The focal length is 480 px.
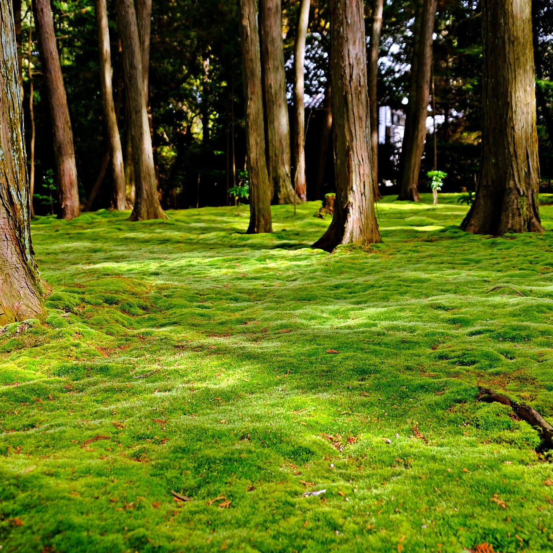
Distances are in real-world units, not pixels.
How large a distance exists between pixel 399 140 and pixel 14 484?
87.0ft

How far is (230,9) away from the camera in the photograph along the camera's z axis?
879 inches

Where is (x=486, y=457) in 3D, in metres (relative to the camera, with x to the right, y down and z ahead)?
(1.14, 0.98, 2.58)

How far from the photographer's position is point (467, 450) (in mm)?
2681

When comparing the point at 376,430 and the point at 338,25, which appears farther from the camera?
the point at 338,25

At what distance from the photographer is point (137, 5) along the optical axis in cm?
1721

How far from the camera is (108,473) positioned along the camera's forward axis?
241 centimetres

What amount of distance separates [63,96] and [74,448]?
16.1 metres

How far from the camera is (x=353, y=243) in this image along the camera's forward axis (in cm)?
967

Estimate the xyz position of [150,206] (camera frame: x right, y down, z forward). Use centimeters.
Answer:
(-418, -234, 1595)

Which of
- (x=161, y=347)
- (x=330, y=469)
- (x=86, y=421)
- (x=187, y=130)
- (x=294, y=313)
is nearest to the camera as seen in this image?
(x=330, y=469)

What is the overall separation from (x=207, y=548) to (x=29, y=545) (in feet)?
2.13

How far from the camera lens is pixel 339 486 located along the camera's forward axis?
7.86ft

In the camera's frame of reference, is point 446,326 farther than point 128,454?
Yes

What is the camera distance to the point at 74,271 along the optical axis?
27.2ft

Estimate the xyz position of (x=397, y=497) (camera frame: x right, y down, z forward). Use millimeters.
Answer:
(572, 1045, 2263)

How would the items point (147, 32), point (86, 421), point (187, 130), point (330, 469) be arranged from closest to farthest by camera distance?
point (330, 469), point (86, 421), point (147, 32), point (187, 130)

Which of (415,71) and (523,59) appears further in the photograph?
(415,71)

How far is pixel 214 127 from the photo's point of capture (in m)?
26.1

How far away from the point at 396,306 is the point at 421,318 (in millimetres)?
587

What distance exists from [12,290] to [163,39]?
21458 millimetres

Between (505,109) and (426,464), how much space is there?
8.98 metres

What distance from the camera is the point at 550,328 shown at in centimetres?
452
